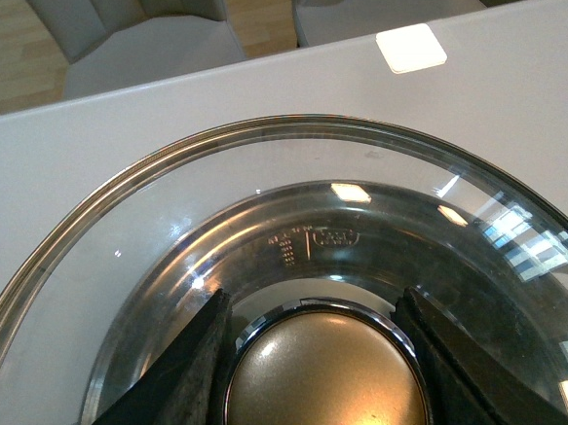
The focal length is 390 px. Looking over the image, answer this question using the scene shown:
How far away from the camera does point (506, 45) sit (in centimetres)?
49.8

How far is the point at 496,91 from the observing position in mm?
457

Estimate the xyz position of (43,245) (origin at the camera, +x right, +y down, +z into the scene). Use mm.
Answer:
(-99, 14, 157)

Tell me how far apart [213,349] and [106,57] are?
46.48 inches

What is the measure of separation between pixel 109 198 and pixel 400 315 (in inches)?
5.47

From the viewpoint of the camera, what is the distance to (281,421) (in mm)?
76

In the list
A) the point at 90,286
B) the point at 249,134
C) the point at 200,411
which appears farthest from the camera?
the point at 249,134

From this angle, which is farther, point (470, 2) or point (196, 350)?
point (470, 2)

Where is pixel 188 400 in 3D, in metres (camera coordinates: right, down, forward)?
(-0.016, 0.031, 0.064)

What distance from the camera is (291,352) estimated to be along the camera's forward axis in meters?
0.082

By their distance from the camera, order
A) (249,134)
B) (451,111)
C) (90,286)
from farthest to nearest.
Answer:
(451,111) → (249,134) → (90,286)

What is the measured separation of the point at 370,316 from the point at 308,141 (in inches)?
4.97

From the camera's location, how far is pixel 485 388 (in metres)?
0.065

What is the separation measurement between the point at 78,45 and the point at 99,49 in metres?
0.054

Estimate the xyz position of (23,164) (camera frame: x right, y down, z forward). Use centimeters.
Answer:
(-31.5, -5.8, 46.2)

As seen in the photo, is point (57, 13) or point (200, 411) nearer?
point (200, 411)

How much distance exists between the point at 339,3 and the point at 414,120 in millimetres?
809

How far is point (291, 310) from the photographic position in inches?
3.35

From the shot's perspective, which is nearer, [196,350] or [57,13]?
[196,350]

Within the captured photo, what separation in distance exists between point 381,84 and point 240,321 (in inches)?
17.85

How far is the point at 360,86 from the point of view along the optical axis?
48.1 cm

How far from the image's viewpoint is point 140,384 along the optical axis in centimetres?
6.5

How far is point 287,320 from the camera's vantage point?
0.277 ft
